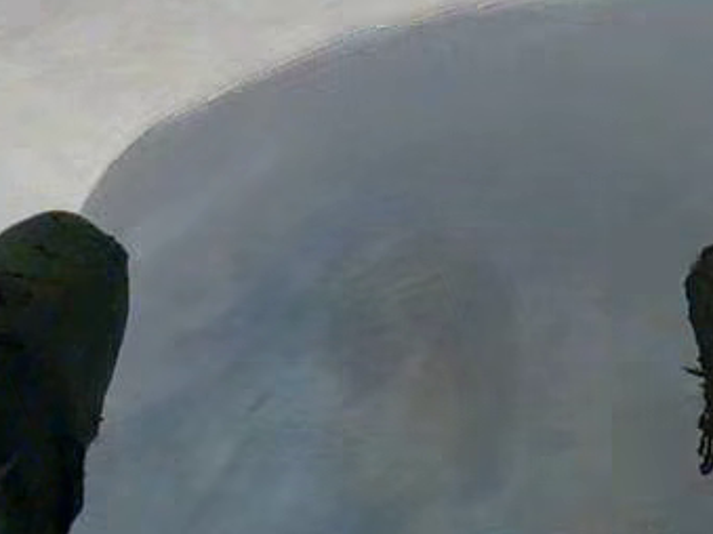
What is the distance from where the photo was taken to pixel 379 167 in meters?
0.216

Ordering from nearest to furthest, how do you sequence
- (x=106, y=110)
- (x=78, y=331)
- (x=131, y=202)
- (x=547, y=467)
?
(x=78, y=331), (x=547, y=467), (x=131, y=202), (x=106, y=110)

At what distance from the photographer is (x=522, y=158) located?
20.7 centimetres

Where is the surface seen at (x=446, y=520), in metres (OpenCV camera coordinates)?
(0.020, 0.056, 0.196)

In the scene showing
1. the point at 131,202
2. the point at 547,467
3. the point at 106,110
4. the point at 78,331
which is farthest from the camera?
the point at 106,110

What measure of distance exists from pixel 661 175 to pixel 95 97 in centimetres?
52.1

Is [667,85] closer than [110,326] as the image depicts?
No

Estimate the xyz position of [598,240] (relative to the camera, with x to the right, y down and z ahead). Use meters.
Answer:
(0.055, -0.006, 0.195)

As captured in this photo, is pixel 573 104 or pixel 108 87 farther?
pixel 108 87

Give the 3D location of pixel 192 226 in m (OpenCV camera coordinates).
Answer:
(-0.044, -0.011, 0.229)

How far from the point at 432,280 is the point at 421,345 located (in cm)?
1.5

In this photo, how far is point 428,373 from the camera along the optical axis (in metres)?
0.197

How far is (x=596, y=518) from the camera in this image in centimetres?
19.0

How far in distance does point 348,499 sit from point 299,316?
4.3 cm

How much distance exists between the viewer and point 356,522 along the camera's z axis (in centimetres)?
19.8

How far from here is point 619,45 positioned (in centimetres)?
23.0

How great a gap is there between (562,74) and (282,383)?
10.9 centimetres

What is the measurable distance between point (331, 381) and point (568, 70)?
10.4 cm

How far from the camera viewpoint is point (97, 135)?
0.586 meters

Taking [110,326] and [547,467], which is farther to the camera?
[547,467]

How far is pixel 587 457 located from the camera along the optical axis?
0.189m

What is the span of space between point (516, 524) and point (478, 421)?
0.024 meters

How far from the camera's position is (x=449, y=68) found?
240 mm
